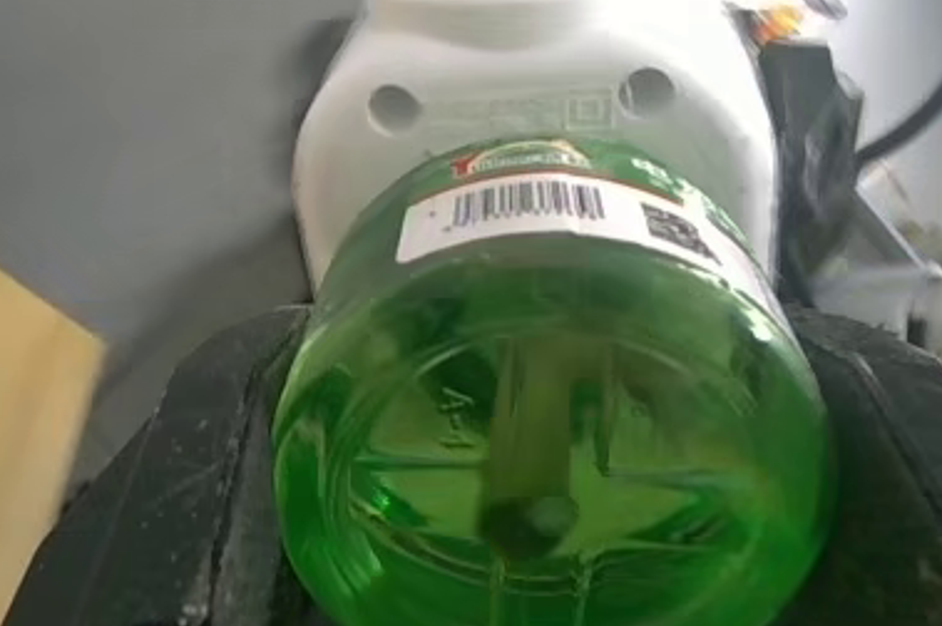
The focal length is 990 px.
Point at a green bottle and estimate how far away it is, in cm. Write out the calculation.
Position in the image: (553, 421)
Edges: (277, 418), (823, 418)
Apparent size = 823 - 277 = 546 px
True size ≈ 4.0 cm
Depth = focal length × true size / apparent size = 990 × 4.0 / 546 = 7.3 cm
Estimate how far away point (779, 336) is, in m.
0.07
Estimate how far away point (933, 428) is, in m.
0.07
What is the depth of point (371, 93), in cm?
10.1
